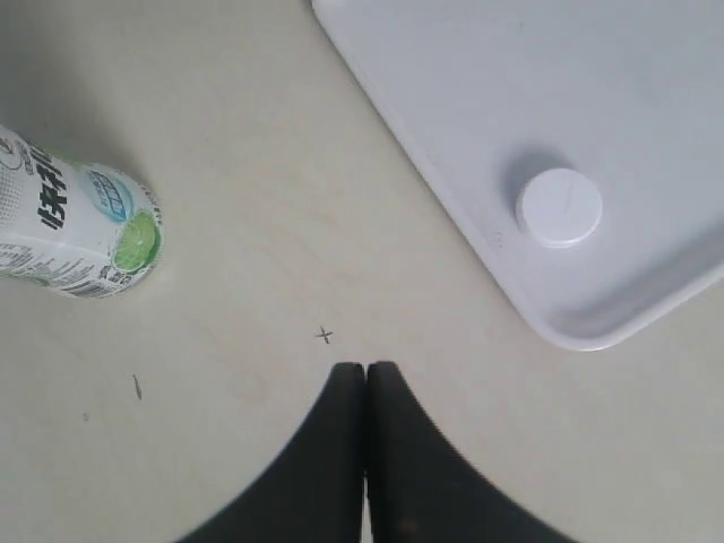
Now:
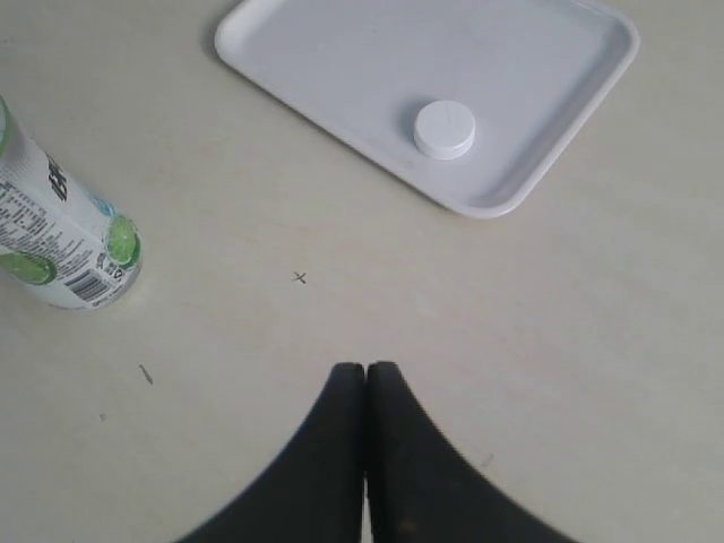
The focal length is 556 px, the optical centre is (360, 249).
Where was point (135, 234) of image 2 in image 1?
[155, 230]
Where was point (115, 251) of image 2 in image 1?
[124, 261]
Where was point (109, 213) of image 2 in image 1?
[124, 217]
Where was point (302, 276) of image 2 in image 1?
[327, 334]
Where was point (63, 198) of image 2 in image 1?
[58, 225]
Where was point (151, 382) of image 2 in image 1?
[139, 396]
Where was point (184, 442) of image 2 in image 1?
[158, 476]
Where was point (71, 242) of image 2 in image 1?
[67, 263]
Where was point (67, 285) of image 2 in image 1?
[64, 290]
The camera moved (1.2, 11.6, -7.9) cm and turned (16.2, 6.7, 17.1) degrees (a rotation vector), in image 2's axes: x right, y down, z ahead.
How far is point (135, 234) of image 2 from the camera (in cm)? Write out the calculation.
In image 1: (155, 230)
Lens distortion: small
With the camera's turn undone = (155, 230) rotated by (-16.2, -6.7, -17.1) degrees = (95, 471)
Parallax in y = 471 - 234 = 237 px
Pixels from centre = 471 - 249 = 222 px
Depth = (focal length · move down - pixels from centre · move ahead) / parallax = (556 · 11.6 - 222 · (-7.9)) / 237 = (6449.6 - (-1753.8)) / 237 = 8203.4 / 237 = 34.6 cm
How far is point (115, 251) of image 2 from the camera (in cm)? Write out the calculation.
In image 1: (124, 261)
Lens distortion: small
With the camera's turn undone = (124, 261) rotated by (-16.2, -6.7, -17.1) degrees = (65, 518)
Parallax in y = 518 - 251 = 267 px
Pixels from centre = 518 - 249 = 269 px
Depth = (focal length · move down - pixels from centre · move ahead) / parallax = (556 · 11.6 - 269 · (-7.9)) / 267 = (6449.6 - (-2125.1)) / 267 = 8574.7 / 267 = 32.1 cm
